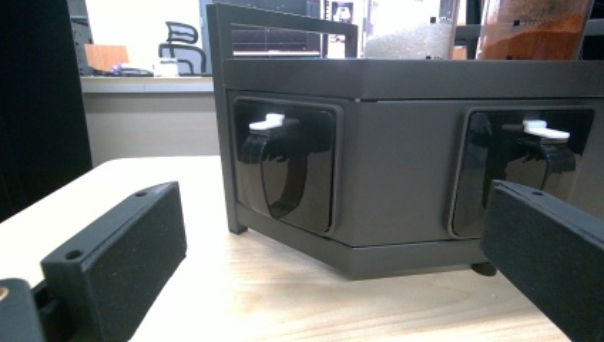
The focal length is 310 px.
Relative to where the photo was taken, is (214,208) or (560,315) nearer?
(560,315)

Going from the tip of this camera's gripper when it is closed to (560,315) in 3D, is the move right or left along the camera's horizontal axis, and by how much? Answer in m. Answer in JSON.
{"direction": "right", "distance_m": 0.049}

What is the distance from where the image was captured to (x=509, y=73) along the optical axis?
0.184 m

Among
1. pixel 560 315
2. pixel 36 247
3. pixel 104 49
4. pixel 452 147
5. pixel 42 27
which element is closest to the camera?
pixel 560 315

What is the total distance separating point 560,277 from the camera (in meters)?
0.069

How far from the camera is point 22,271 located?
0.243 meters

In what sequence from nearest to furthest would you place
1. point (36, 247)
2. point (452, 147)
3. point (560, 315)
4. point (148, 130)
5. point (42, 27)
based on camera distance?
point (560, 315), point (452, 147), point (36, 247), point (42, 27), point (148, 130)

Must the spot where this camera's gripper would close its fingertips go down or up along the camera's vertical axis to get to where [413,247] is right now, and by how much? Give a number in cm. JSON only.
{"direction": "down", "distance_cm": 4.5}

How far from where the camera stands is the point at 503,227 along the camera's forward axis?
8.4 centimetres

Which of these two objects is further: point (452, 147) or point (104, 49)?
point (104, 49)

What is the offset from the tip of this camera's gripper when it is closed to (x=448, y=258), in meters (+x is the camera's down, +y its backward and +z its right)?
(0.055, -0.109, 0.096)

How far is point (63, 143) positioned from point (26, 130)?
12.2cm

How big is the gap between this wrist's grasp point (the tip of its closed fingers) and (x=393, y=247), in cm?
12.1

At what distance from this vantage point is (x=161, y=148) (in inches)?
61.82

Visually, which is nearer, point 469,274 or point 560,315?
point 560,315

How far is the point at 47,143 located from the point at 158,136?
0.458 metres

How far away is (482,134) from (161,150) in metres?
1.614

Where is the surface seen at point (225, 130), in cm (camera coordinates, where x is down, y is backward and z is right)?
(-3.5, -26.4, -6.5)

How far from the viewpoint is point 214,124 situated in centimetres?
160.4

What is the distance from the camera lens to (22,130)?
1102 mm

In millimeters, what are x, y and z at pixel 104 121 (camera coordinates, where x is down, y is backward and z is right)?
(-236, -1455, -933)

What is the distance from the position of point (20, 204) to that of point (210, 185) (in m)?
1.163

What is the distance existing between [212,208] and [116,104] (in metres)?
1.392

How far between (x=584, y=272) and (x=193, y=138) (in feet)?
5.464

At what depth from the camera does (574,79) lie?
0.191m

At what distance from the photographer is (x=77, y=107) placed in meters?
1.226

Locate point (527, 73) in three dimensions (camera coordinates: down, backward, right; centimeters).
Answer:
(-5.9, -18.5, 13.6)
